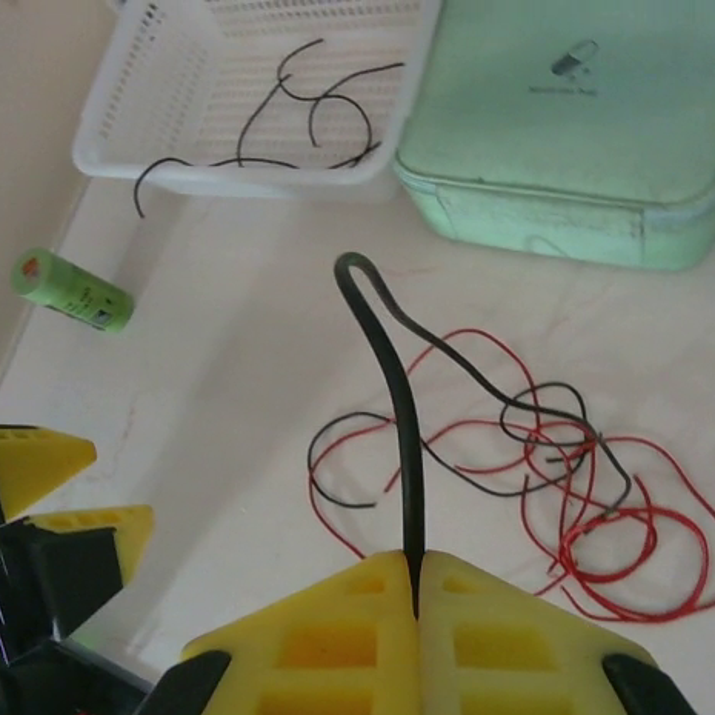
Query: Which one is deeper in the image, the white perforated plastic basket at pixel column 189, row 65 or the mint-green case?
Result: the white perforated plastic basket
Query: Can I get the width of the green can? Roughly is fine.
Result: 2 inches
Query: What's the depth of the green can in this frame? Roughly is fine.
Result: 22 inches
